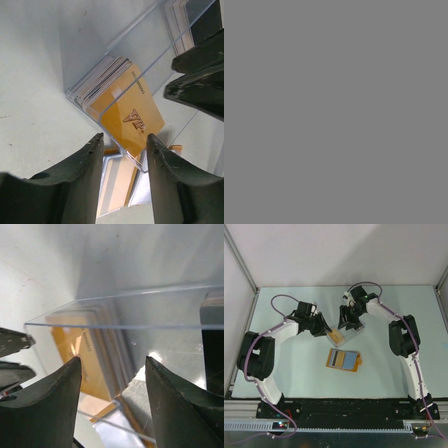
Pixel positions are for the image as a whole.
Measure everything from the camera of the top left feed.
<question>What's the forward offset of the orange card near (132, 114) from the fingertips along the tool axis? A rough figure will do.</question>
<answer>around 4 cm</answer>
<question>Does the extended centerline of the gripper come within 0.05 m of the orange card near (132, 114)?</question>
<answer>yes</answer>
